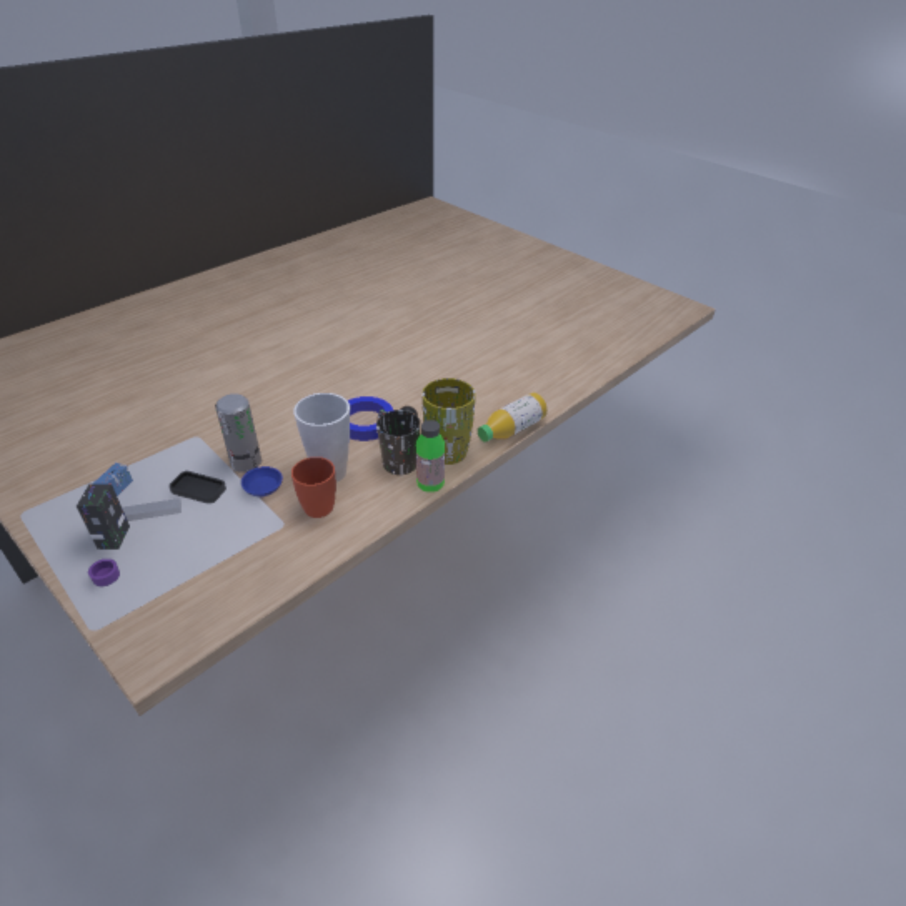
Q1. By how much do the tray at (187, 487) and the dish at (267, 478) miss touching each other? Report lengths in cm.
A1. 2.7

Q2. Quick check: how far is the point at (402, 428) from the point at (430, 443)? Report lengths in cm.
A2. 12.2

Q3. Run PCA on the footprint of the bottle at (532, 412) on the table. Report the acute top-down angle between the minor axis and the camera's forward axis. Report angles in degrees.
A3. 40

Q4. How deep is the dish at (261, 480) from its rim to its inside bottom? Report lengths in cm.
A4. 1.4

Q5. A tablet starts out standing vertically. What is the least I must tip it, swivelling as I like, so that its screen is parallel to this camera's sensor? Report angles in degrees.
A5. 40

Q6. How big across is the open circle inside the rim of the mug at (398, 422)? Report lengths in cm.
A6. 7.1

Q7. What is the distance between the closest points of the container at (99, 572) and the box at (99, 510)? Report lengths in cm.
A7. 3.3

